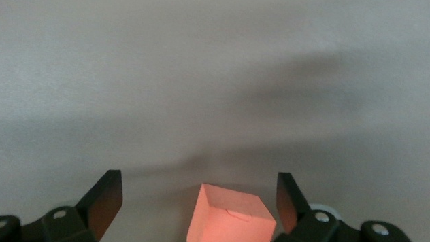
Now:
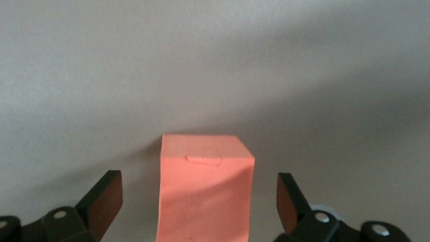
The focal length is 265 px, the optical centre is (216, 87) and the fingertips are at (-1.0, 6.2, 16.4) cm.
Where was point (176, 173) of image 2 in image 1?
[215, 220]
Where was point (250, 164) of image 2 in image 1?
[272, 226]
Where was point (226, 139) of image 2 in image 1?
[252, 198]
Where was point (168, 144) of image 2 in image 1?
[207, 193]
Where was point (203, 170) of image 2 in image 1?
[237, 224]
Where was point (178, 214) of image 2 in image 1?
out of view
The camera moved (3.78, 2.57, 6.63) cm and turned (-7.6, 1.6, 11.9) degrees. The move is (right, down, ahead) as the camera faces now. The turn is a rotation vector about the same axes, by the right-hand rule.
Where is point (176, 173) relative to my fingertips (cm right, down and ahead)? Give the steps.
Match in image 1: (215, 220)
Lens distortion: small
Corrected for the turn = (215, 220) rotated by (7.6, -1.6, -11.9) degrees = (230, 177)
Disparity in x = 230 − 176 = 54 px
Pixels from centre = 230 − 216 = 14 px
Depth = (focal length × move right − pixels from centre × move ahead) / disparity = (265 × 3.78 − 14 × 6.63) / 54 = (1001.7 − 92.82) / 54 = 908.88 / 54 = 16.8 cm
Right of the camera = (x − centre x) × depth / focal length = (176 − 216) × 16.8 / 265 = -2.5 cm
Down from the camera = (y − centre y) × depth / focal length = (173 − 87) × 16.8 / 265 = 5.5 cm
From the fingertips = (right, down, depth) − fingertips = (-2.5, 5.5, 16.8) − (-1.0, 6.2, 16.4) = (-1.5, -0.7, 0.4) cm
Is that point where the fingertips would close? yes
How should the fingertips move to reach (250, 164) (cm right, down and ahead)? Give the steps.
Match in image 1: (272, 226)
Lens distortion: small
Corrected for the turn = (272, 226) rotated by (7.6, -1.6, -11.9) degrees = (284, 171)
Disparity in x = 284 − 250 = 34 px
Pixels from centre = 284 − 216 = 68 px
Depth = (focal length × move right − pixels from centre × move ahead) / disparity = (265 × 3.78 − 68 × 6.63) / 34 = (1001.7 − 450.84) / 34 = 550.86 / 34 = 16.2 cm
Right of the camera = (x − centre x) × depth / focal length = (250 − 216) × 16.2 / 265 = 2.1 cm
Down from the camera = (y − centre y) × depth / focal length = (164 − 87) × 16.2 / 265 = 4.7 cm
From the fingertips = (right, down, depth) − fingertips = (2.1, 4.7, 16.2) − (-1.0, 6.2, 16.4) = (3.1, -1.5, -0.2) cm
Is that point where the fingertips would close? maybe
